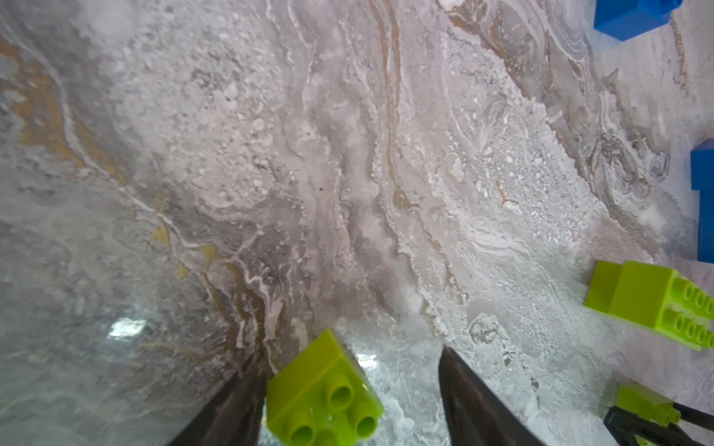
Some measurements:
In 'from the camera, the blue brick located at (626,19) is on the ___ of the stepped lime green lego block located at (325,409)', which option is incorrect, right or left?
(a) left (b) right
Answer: (a) left
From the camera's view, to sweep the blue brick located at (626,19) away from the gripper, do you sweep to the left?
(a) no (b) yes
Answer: (a) no
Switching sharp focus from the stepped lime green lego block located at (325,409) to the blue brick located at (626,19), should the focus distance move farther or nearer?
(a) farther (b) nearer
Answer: (a) farther
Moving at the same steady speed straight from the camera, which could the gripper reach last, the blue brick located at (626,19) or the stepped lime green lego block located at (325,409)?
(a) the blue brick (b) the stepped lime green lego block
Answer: (a) the blue brick
